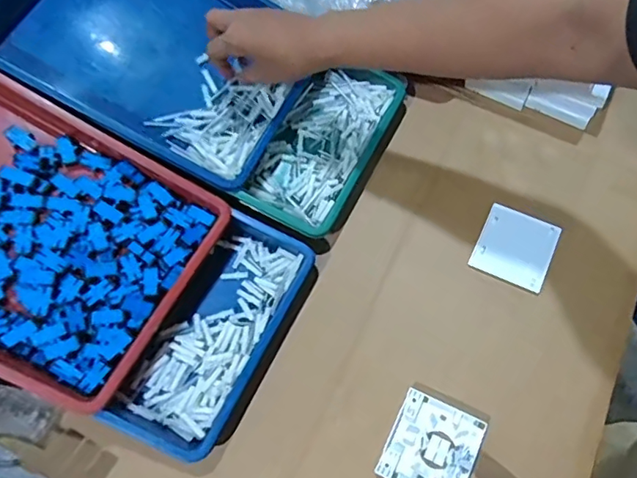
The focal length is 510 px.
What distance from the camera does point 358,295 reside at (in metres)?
0.58

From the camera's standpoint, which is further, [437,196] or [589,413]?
[437,196]

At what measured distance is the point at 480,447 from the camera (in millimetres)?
504

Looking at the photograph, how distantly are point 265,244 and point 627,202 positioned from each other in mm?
441

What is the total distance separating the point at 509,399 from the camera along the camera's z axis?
0.52m

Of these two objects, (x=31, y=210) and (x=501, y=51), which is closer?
(x=501, y=51)

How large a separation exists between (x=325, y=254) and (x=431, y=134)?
206mm

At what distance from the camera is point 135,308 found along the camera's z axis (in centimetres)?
56.7

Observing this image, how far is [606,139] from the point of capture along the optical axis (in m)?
0.59

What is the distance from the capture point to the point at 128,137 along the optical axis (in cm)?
57.7

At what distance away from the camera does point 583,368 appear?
508mm

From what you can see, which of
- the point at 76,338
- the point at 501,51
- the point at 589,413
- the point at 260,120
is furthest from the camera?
the point at 260,120

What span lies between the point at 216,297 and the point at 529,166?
1.327ft

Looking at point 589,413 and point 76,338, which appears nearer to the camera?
point 589,413

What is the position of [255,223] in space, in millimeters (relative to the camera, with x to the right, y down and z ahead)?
(-65, -20, 592)

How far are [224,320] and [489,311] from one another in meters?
0.29

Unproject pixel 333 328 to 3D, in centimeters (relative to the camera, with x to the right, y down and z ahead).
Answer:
(2.2, 9.7, 57.5)

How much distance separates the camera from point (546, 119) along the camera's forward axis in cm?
61.2

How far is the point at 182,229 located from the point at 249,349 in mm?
147

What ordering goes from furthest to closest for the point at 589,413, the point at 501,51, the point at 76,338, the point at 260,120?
the point at 260,120 > the point at 76,338 > the point at 589,413 > the point at 501,51

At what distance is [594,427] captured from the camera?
48.9cm

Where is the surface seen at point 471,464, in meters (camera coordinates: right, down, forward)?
(0.155, 0.223, 0.500)

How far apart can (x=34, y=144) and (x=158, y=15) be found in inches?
8.00
